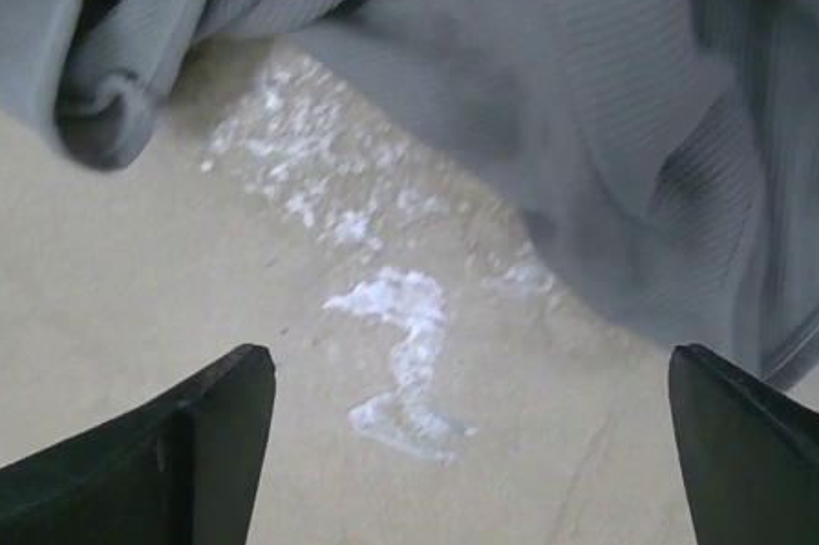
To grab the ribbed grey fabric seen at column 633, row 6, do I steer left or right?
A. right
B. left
A

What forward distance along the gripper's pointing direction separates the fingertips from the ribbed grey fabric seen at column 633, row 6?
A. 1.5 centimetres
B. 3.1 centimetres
B

